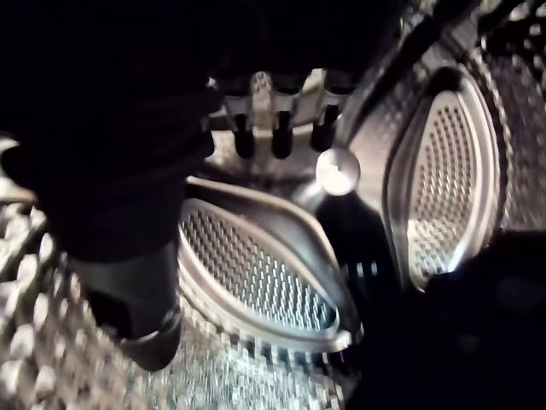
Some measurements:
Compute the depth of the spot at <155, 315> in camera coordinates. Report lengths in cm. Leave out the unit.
7.9

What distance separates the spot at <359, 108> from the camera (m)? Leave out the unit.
0.165

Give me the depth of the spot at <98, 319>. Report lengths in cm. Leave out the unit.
7.4

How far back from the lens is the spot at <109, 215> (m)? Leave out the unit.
0.056

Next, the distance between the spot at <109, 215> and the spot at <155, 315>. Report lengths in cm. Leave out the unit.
3.7

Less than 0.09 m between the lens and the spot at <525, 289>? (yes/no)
no

